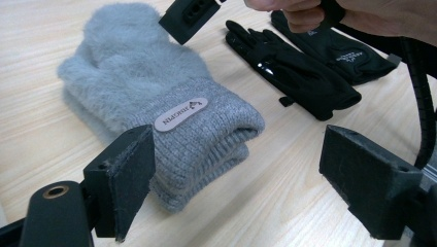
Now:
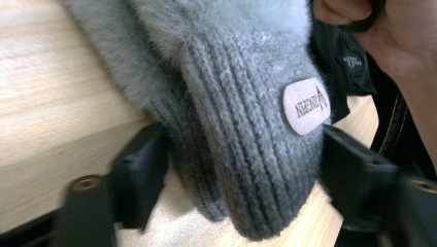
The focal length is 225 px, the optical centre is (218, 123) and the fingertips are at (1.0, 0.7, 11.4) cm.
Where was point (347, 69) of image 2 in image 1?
[347, 64]
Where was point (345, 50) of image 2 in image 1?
[337, 53]
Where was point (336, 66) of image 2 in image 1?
[329, 69]
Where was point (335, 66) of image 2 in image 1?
[327, 70]
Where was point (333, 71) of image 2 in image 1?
[324, 75]
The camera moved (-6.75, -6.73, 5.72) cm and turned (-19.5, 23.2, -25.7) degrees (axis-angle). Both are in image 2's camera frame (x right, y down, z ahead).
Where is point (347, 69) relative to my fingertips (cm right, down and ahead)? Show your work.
Same point in image 1: (347, 64)
Lens distortion: small
Corrected for the turn = (347, 64) rotated by (19.5, -23.2, 25.7) degrees = (281, 33)
Disparity in x = 281 − 347 = -66 px
Pixels from centre = 281 − 218 = 63 px
Depth = (focal length × move right − pixels from centre × move ahead) / disparity = (225 × (-6.75) − 63 × 5.72) / (-66) = (-1518.75 − 360.36) / (-66) = -1879.11 / (-66) = 28.5 cm
Right of the camera ≈ 16.5 cm
Down from the camera ≈ -7.0 cm
Offset = (right, down, depth) − fingertips = (16.5, -7.0, 28.5) − (1.0, 0.7, 11.4) = (15.5, -7.7, 17.1) cm
Would closing now pinch that exact spot? no
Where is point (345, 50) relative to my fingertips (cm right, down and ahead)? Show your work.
Same point in image 1: (337, 53)
Lens distortion: small
Corrected for the turn = (337, 53) rotated by (19.5, -23.2, 25.7) degrees = (280, 18)
Disparity in x = 280 − 345 = -65 px
Pixels from centre = 280 − 218 = 62 px
Depth = (focal length × move right − pixels from centre × move ahead) / disparity = (225 × (-6.75) − 62 × 5.72) / (-65) = (-1518.75 − 354.64) / (-65) = -1873.39 / (-65) = 28.8 cm
Right of the camera ≈ 16.4 cm
Down from the camera ≈ -9.5 cm
Offset = (right, down, depth) − fingertips = (16.4, -9.5, 28.8) − (1.0, 0.7, 11.4) = (15.4, -10.2, 17.4) cm
Would closing now pinch that exact spot? no
